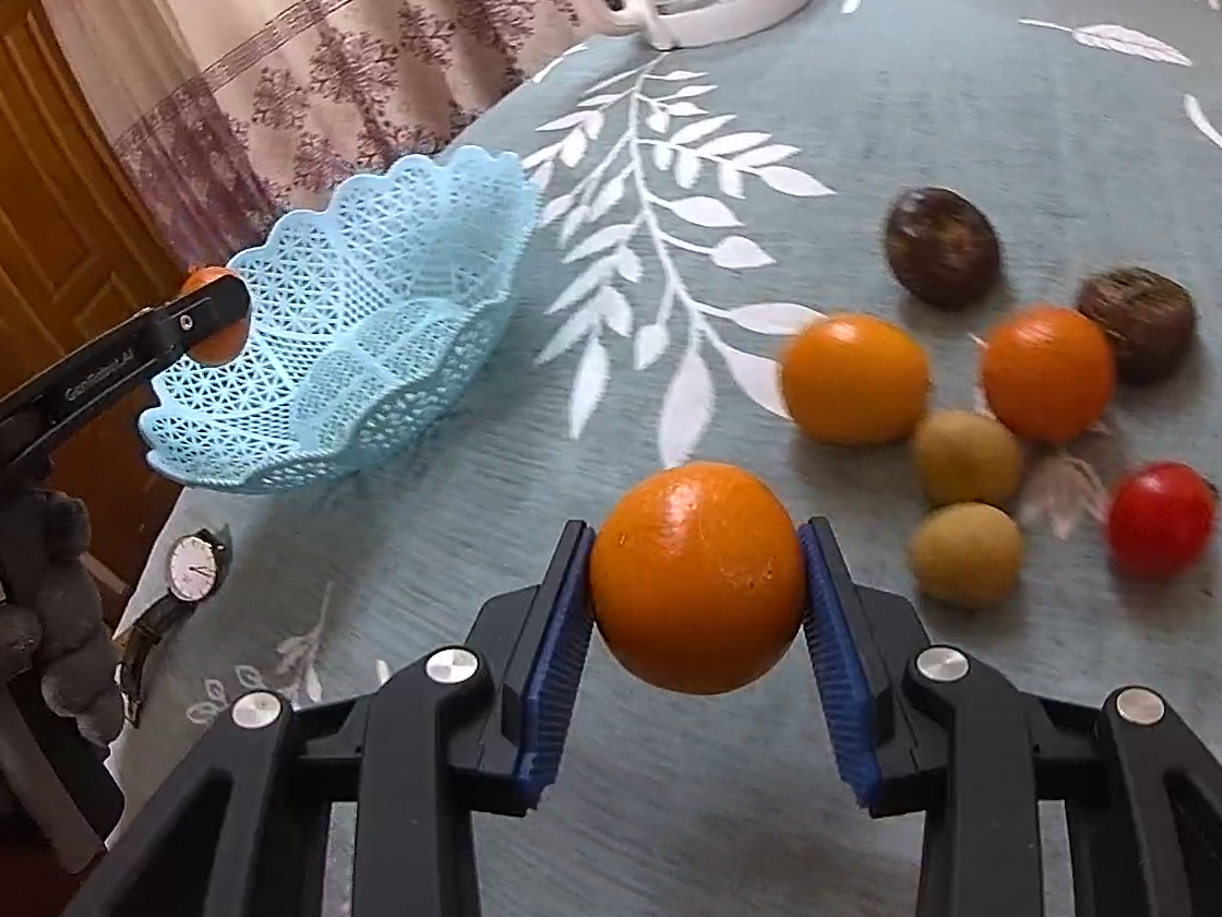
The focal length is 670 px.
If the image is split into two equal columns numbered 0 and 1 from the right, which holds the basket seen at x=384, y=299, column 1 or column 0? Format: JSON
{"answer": "column 1"}
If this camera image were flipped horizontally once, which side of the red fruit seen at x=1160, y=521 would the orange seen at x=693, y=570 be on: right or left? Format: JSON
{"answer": "right"}
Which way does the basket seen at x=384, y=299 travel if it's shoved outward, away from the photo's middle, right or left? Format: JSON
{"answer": "left"}
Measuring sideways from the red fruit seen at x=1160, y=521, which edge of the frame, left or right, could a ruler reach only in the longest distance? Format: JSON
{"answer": "left"}
